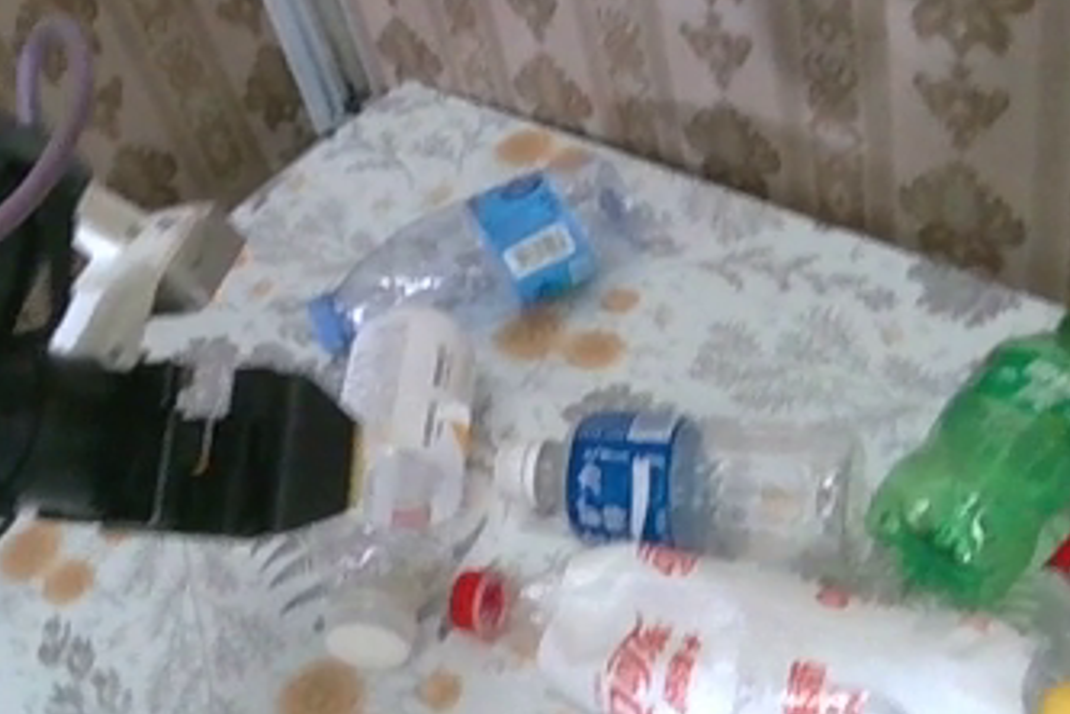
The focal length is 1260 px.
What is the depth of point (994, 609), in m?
0.505
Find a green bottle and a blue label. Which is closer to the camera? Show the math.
Green bottle: at (1023, 435), depth ≈ 50.2 cm
Blue label: at (544, 252), depth ≈ 69.6 cm
Depths: 50.2 < 69.6
Closer: green bottle
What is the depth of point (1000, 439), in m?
0.504
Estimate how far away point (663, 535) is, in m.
0.538
